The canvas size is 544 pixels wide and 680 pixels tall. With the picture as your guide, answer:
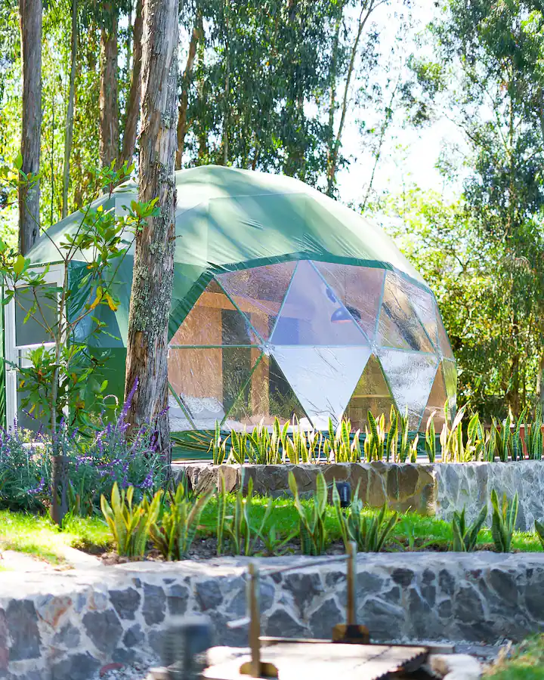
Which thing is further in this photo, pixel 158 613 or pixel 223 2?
pixel 223 2

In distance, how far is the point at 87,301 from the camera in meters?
10.5

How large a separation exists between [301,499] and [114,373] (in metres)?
3.10

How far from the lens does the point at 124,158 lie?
17.8 m

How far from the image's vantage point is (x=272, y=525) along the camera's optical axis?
566 cm

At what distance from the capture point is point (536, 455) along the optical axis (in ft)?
31.3

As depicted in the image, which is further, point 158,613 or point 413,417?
point 413,417

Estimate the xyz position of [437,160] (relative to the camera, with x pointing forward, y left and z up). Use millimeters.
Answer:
(23844, -5047, 5461)

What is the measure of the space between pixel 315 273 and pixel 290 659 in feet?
26.3

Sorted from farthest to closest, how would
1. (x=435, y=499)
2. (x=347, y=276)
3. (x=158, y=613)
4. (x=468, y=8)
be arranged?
(x=468, y=8)
(x=347, y=276)
(x=435, y=499)
(x=158, y=613)

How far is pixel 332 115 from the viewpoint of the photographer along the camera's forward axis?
849 inches

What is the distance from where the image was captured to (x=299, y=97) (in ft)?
60.4

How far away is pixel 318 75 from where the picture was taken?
731 inches

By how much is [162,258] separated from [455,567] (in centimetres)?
385

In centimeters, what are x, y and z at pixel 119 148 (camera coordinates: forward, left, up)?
(1908, 371, 466)

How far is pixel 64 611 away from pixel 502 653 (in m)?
2.08

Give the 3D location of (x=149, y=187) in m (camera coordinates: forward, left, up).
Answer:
(7.17, 1.12, 1.40)

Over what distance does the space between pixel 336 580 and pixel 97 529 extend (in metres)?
1.67

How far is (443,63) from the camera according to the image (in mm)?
22625

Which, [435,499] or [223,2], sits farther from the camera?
[223,2]

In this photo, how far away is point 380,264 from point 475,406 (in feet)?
31.6

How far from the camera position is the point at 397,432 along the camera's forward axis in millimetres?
8359

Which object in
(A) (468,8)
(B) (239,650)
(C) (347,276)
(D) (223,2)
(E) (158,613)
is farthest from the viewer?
(A) (468,8)
